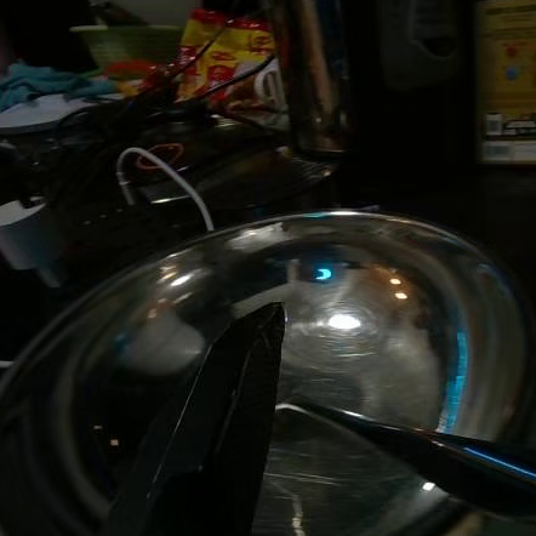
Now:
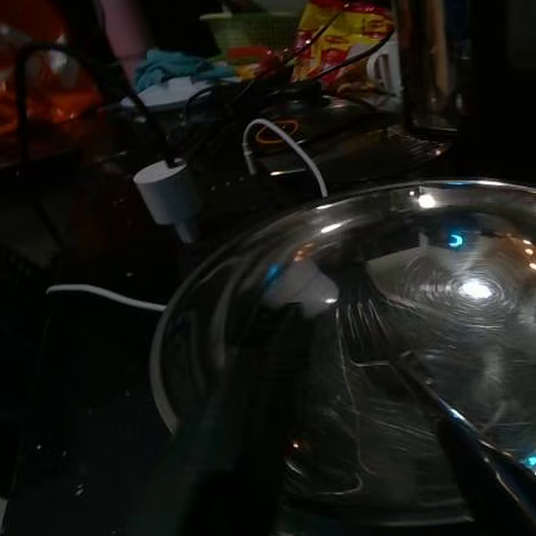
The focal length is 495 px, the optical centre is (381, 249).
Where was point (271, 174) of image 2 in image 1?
[153, 202]
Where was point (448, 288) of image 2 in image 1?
[318, 321]
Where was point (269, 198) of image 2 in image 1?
[151, 230]
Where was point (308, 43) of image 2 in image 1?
[193, 59]
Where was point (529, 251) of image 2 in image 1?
[394, 281]
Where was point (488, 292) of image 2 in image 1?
[358, 322]
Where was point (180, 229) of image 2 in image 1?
[43, 273]
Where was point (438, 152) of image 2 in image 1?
[326, 173]
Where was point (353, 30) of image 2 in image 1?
[239, 47]
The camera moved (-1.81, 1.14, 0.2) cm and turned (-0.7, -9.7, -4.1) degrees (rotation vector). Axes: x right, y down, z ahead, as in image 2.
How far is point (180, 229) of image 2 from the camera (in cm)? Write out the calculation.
Match in image 1: (43, 273)
Lens distortion: small
Without the rotation = (43, 273) rotated by (0.7, 9.7, 4.1) degrees = (154, 246)
Disparity in x = 154 − 180 = -26 px
Pixels from centre = 154 − 381 = -227 px
Depth = (focal length × move right − pixels from centre × move ahead) / disparity = (495 × (-1.81) − (-227) × 0.2) / (-26) = (-895.95 − (-45.4)) / (-26) = -850.55 / (-26) = 32.7 cm
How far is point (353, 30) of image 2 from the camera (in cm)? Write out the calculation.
Match in image 1: (239, 47)
Lens distortion: small
Without the rotation = (239, 47) rotated by (0.7, 9.7, 4.1) degrees = (340, 40)
Disparity in x = 340 − 353 = -13 px
Pixels from centre = 340 − 381 = -41 px
Depth = (focal length × move right − pixels from centre × move ahead) / disparity = (495 × (-1.81) − (-41) × 0.2) / (-13) = (-895.95 − (-8.2)) / (-13) = -887.75 / (-13) = 68.3 cm
